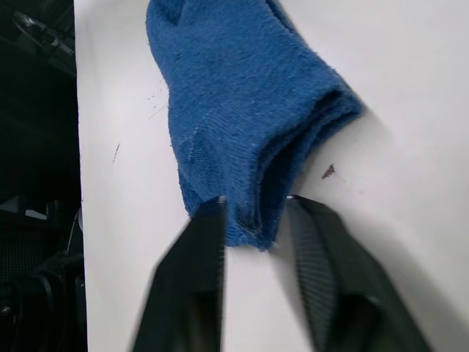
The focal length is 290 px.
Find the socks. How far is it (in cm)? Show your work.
Pixel: (234, 103)
Edges: (170, 133), (354, 93)
Span in pixels = √((354 − 170)² + (133 − 93)²) = 188 px
Real span ≈ 8.3 cm
Distance = focal length × real span ÷ span in pixels = 290 × 8.3 ÷ 188 = 12.8 cm
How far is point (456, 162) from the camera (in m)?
0.091
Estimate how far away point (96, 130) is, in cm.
22.4
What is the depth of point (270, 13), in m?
0.133
